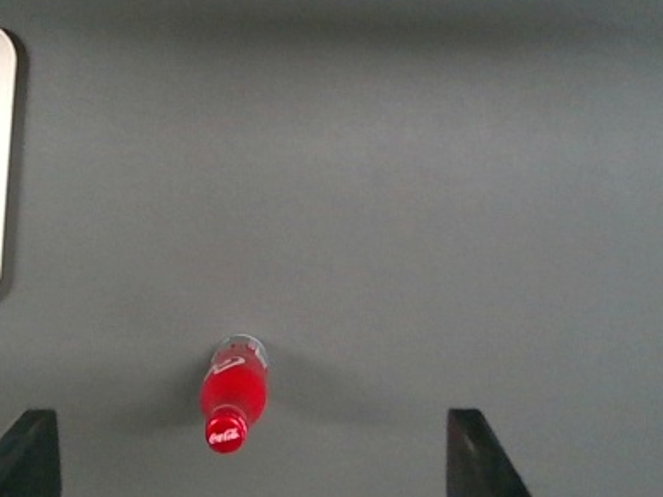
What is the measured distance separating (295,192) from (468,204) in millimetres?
164

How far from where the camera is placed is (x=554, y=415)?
0.654 m

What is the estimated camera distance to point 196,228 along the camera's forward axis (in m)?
0.613

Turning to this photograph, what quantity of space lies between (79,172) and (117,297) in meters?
0.122

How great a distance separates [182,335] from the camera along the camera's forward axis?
61.9cm

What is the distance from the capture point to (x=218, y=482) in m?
0.632

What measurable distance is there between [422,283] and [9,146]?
408 millimetres

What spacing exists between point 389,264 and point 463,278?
2.80 inches

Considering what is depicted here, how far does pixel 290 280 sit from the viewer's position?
0.624 meters

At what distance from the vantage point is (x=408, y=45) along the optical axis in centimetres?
61.8

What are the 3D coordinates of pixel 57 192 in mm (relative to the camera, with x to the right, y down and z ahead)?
(-257, -52, 599)

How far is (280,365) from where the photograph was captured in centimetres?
62.8

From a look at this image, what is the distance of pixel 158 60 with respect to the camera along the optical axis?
1.967ft

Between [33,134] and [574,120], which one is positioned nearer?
[33,134]

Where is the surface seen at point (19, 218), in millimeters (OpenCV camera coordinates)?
(-292, -28, 598)

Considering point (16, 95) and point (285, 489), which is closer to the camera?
point (16, 95)

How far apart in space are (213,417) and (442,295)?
262mm

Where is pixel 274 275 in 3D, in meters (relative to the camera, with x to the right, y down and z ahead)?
(-0.054, 0.024, 0.622)

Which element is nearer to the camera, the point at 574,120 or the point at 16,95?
the point at 16,95

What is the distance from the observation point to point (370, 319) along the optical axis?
0.632 metres

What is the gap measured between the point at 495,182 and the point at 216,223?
266 millimetres
